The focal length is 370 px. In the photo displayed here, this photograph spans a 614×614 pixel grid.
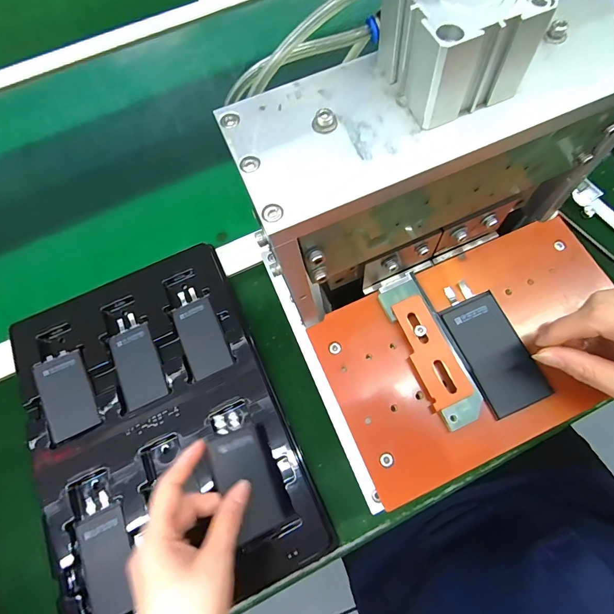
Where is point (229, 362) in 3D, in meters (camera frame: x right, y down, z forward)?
(-0.077, 0.056, 0.391)

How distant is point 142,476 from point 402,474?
24.7 centimetres

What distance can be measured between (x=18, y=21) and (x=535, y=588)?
992 mm

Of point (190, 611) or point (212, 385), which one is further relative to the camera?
point (212, 385)

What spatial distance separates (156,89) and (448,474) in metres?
0.629

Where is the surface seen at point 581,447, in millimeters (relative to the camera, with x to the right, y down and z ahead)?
(400, 204, 517)

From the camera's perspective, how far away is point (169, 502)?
0.279 metres

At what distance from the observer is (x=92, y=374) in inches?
15.92

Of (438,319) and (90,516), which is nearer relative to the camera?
(438,319)

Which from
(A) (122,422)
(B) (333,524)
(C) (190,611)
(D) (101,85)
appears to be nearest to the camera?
(C) (190,611)

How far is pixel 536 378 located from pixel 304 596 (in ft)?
1.972

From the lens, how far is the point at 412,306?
269 mm

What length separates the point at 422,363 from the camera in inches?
10.11

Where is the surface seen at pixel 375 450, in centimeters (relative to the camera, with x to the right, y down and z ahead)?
(4.8, 9.8, 25.5)

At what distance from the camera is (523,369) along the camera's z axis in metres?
0.254

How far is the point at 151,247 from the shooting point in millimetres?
530

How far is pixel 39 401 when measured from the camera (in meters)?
0.398

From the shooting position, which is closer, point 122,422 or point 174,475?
point 174,475

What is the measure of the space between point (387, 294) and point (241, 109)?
0.160 metres

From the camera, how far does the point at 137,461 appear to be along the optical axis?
365 millimetres

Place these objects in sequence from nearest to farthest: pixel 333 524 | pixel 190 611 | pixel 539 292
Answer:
pixel 190 611 < pixel 539 292 < pixel 333 524

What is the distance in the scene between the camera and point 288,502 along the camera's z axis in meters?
0.335

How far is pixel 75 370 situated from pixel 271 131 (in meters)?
0.347
